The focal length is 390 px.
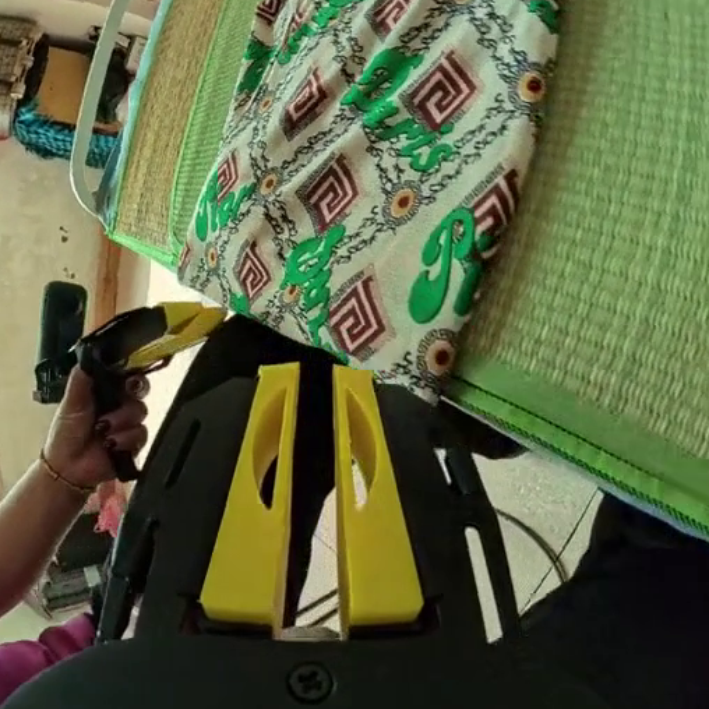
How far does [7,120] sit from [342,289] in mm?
2526

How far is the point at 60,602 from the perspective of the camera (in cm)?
264.4

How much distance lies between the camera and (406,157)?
24.5 cm

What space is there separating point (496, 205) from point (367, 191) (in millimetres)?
96

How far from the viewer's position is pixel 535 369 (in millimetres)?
196

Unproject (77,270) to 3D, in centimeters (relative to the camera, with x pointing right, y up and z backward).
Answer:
(-220.6, 72.5, -260.7)

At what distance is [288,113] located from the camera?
29.2cm

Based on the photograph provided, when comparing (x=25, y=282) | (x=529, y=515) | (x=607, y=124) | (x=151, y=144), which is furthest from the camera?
(x=25, y=282)

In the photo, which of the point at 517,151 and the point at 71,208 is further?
the point at 71,208

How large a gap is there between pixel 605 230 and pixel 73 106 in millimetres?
2602

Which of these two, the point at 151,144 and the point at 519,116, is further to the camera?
the point at 151,144

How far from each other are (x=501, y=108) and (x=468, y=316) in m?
0.123

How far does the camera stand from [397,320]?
0.238 m

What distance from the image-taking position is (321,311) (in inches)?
10.77

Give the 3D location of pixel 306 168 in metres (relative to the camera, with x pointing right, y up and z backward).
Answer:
(-0.035, 0.146, -0.287)

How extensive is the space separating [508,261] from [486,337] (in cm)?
4.4

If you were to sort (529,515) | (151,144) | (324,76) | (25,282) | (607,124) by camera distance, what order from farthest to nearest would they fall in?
1. (25,282)
2. (529,515)
3. (151,144)
4. (324,76)
5. (607,124)

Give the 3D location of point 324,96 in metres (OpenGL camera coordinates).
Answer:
(-0.019, 0.209, -0.280)

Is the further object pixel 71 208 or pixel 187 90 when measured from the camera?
pixel 71 208

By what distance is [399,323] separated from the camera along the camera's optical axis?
0.237 metres

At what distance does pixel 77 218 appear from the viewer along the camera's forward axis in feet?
8.027

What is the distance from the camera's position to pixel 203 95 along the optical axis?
0.445 meters

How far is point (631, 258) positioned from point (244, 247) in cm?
28.6
